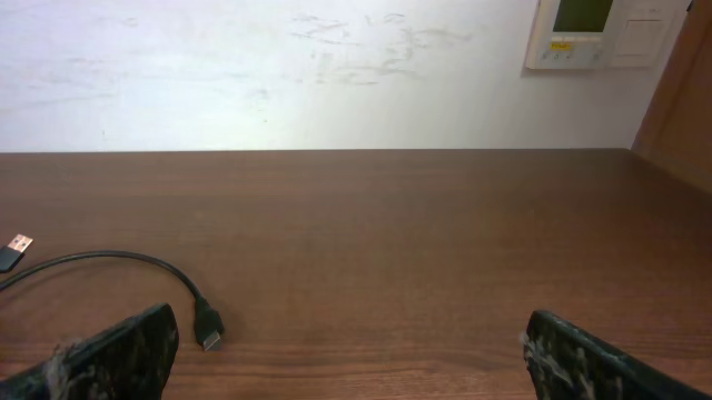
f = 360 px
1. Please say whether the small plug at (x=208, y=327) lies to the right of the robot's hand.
no
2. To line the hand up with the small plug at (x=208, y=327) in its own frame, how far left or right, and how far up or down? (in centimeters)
11.6 cm left, 14.1 cm down
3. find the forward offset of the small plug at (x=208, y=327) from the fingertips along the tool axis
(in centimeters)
14.5 cm
